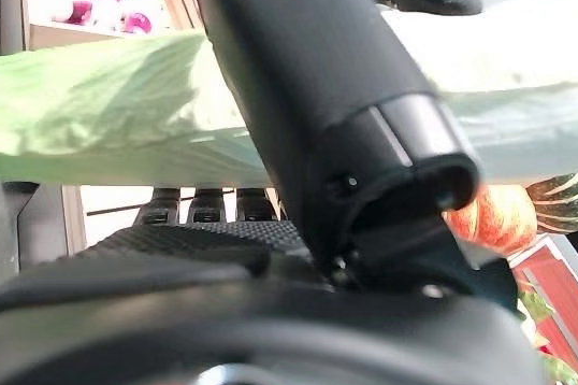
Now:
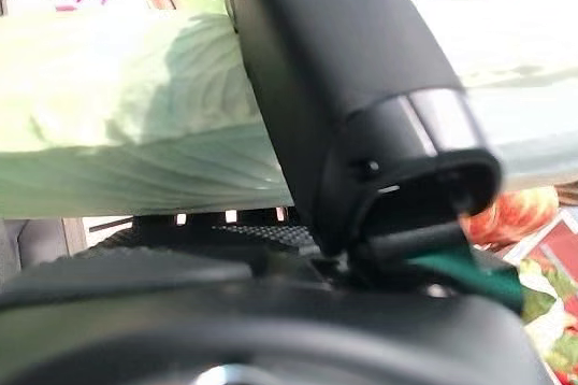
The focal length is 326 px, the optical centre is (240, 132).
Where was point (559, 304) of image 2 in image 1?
[531, 324]
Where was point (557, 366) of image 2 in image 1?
hidden
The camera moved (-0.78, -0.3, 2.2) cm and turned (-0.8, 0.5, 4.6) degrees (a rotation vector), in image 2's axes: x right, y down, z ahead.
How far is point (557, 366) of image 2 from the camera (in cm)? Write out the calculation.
Match in image 1: hidden, so can't triangulate
Estimated depth ≈ 38.0 cm
